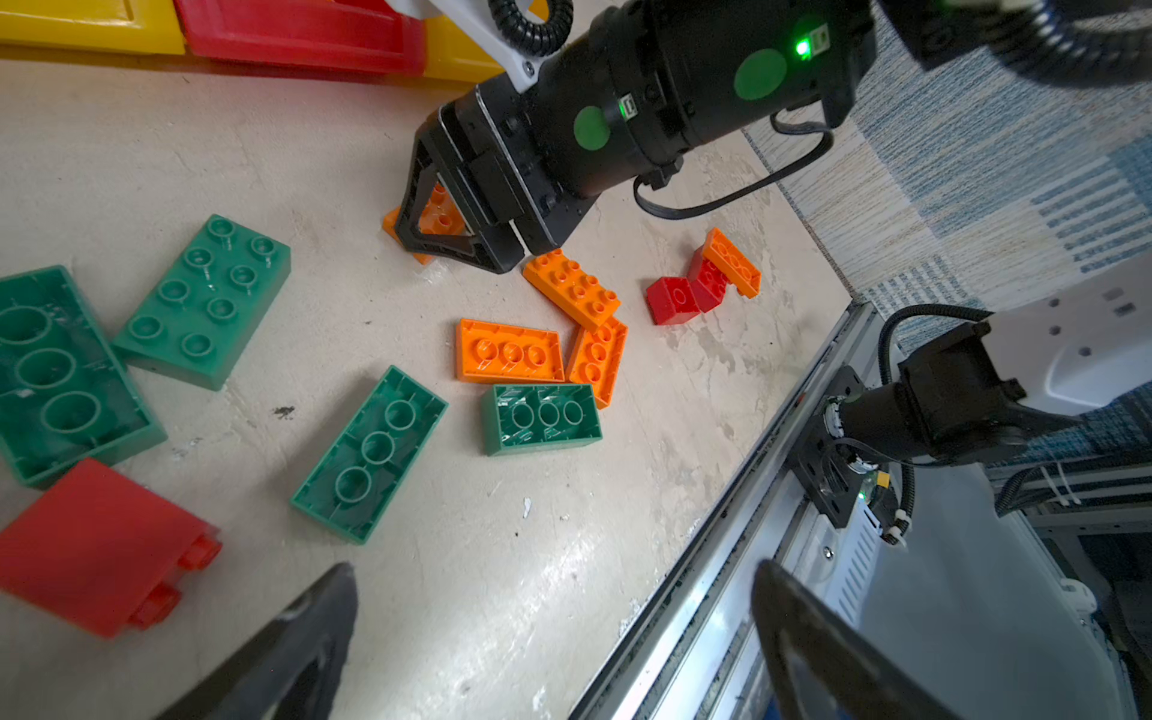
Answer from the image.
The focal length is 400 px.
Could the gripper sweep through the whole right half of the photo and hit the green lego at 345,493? no
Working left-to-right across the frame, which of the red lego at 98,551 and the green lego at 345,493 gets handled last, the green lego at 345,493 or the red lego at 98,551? the green lego
